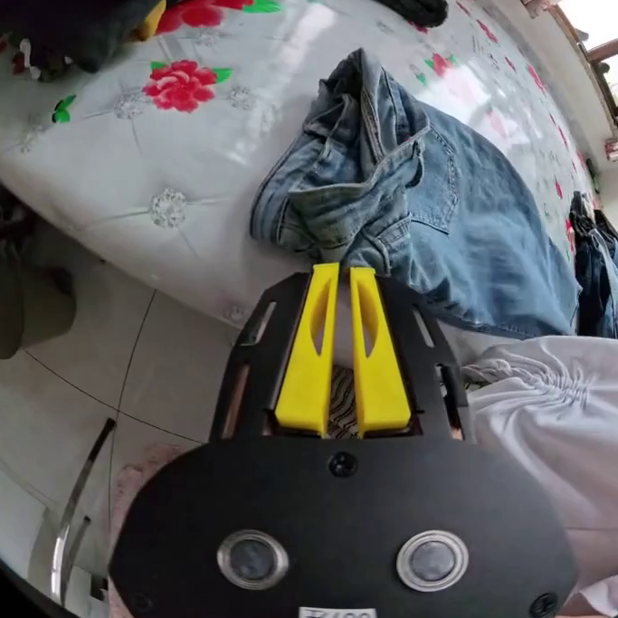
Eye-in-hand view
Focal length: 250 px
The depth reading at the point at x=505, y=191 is 387 mm.
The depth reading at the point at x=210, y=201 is 235 mm.
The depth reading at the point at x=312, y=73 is 267 mm.
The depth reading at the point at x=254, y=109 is 246 mm.
